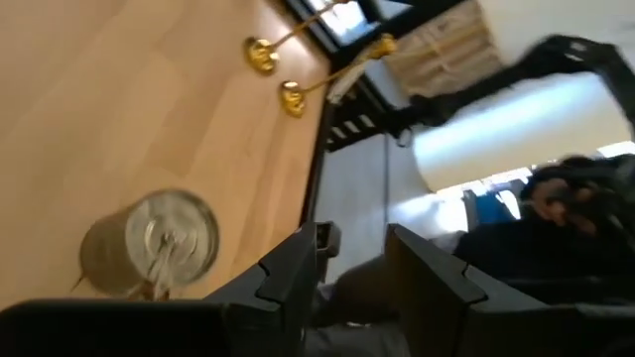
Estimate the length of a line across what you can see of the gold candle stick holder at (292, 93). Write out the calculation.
True size: about 20.1 cm
Edge pixels: (281, 104), (396, 47)
Size in pixels = sqrt((396 - 281)^2 + (104 - 47)^2) = 128 px
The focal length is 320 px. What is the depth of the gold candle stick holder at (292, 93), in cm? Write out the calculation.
Distance = focal length * true size / size in pixels = 320 * 20.1 / 128 = 50.2 cm
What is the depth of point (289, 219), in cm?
47.5
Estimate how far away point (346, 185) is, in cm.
220.5
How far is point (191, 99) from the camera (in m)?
0.394
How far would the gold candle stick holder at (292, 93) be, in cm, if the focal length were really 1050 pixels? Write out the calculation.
Distance = focal length * true size / size in pixels = 1050 * 20.1 / 128 = 164.9 cm
